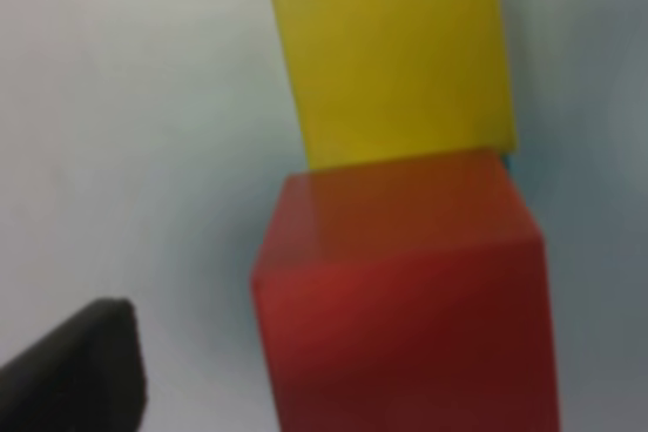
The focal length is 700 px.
by how far is the yellow block at (393,51) above or below the gripper axis in the wrist cam image
Tell me briefly.

Estimate: 4.1 cm up.

In the image, to point at the red block at (405,291), up or down for the end effector? Tell me briefly.

Up, in the image.

